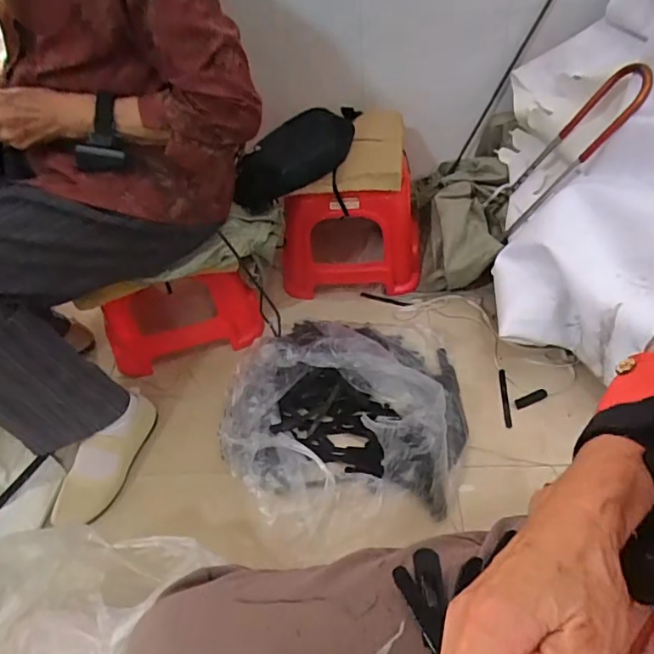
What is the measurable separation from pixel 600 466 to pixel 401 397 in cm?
62.9

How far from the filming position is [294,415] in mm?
941

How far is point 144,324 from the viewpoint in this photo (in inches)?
39.49

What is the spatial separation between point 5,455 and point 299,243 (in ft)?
2.26

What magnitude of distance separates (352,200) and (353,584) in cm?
78.3

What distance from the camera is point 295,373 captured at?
0.91 m

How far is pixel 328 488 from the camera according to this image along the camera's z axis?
81.1 centimetres

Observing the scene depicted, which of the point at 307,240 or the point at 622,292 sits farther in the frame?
the point at 307,240

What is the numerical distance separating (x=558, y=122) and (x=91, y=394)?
106.2 centimetres

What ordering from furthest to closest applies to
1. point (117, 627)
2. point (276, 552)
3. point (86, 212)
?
point (276, 552) → point (86, 212) → point (117, 627)

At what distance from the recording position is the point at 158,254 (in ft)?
2.57

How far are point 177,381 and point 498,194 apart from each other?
82.6 centimetres

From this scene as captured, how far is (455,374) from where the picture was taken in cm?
97.6

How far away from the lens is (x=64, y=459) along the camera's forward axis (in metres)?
0.92

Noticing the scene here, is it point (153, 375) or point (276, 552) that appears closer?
point (276, 552)

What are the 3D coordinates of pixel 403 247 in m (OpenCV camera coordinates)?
(0.173, -0.179, 1.140)

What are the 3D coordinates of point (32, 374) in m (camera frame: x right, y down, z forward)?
(-0.424, 0.068, 0.731)

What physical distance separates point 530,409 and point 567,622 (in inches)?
30.49

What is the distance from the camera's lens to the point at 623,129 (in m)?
0.93

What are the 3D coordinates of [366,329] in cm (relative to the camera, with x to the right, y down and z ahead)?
(8.0, 0.4, 102.5)

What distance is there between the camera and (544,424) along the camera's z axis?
35.49 inches

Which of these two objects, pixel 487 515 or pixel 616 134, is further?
pixel 616 134

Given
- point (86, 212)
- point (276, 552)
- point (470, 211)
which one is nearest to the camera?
point (86, 212)
